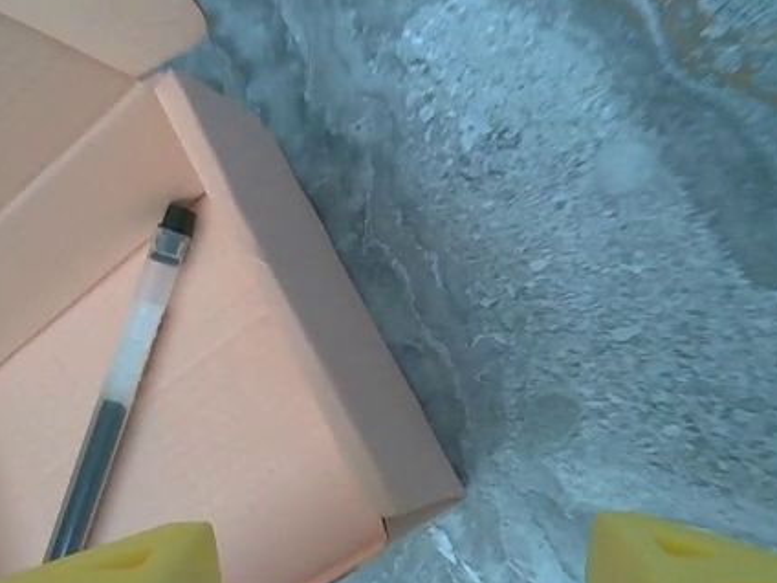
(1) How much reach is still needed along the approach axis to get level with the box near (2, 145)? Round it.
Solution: 7 centimeters
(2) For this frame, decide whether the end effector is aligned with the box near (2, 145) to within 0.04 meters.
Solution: No
